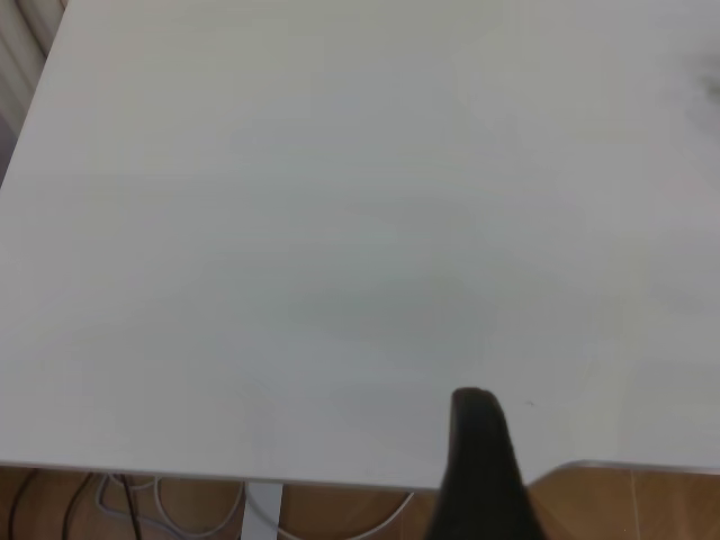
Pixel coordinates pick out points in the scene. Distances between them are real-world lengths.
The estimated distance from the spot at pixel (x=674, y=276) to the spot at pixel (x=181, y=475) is 379 mm.
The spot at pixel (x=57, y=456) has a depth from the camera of 458 mm.
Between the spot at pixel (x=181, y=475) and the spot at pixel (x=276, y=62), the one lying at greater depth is the spot at pixel (x=276, y=62).
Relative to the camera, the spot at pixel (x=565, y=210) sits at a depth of 544 mm.
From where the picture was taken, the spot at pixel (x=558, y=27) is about 631 mm away.
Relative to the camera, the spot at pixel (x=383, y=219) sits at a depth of 542 mm.
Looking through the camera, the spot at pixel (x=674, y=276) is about 518 mm away.
